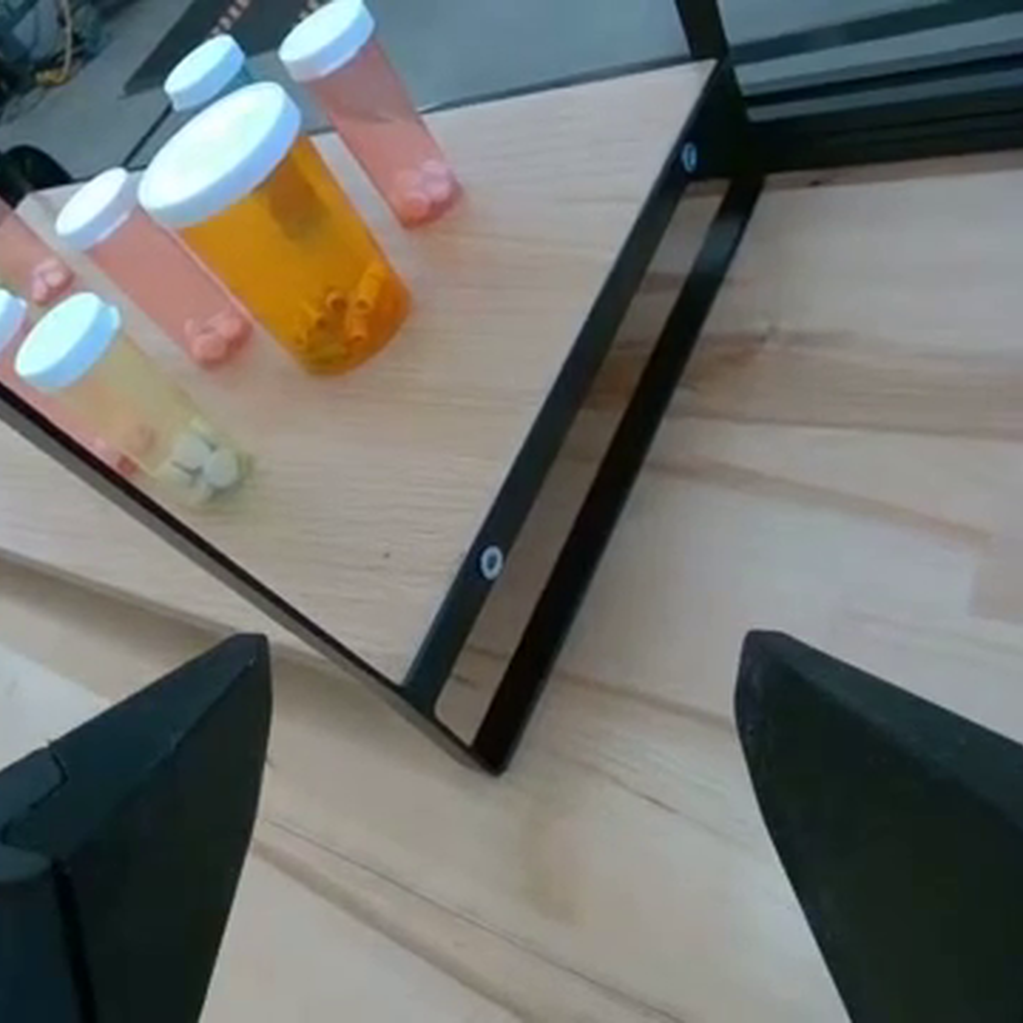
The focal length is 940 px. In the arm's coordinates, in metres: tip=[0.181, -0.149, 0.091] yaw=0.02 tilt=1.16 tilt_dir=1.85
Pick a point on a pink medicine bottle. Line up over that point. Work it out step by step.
Pink medicine bottle: at (112, 231)
Spot straight below the gripper: (745, 928)
Error right in the picture ≈ -0.091 m
Error up in the picture ≈ 0.151 m
Picture right, in the arm's axes = (cos(yaw), sin(yaw)) = (cos(0.02), sin(0.02)) = (1.000, 0.020)
Picture up, in the arm's axes = (-sin(yaw), cos(yaw)) = (-0.020, 1.000)
Move = error right × picture right + error up × picture up = -0.091 × (1.000, 0.020) + 0.151 × (-0.020, 1.000) = (-0.094, 0.149) m
Target = tip + move = (0.181, -0.149) + (-0.094, 0.149) = (0.087, 0.000) m
Distance to move = √((-0.094)² + 0.149²) = 0.176 m
Lined up to begin with (within 0.02 m)? 0.176 ≥ 0.02, so no
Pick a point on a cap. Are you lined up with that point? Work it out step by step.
Cap: at (225, 152)
Spot straight below the gripper: (745, 928)
Error right in the picture ≈ -0.043 m
Error up in the picture ≈ 0.129 m
Picture right, in the arm's axes = (cos(yaw), sin(yaw)) = (cos(0.02), sin(0.02)) = (1.000, 0.020)
Picture up, in the arm's axes = (-sin(yaw), cos(yaw)) = (-0.020, 1.000)
Move = error right × picture right + error up × picture up = -0.043 × (1.000, 0.020) + 0.129 × (-0.020, 1.000) = (-0.046, 0.128) m
Target = tip + move = (0.181, -0.149) + (-0.046, 0.128) = (0.135, -0.021) m
Distance to move = √((-0.046)² + 0.128²) = 0.136 m
Lined up (within 0.02 m)? 0.136 ≥ 0.02, so no
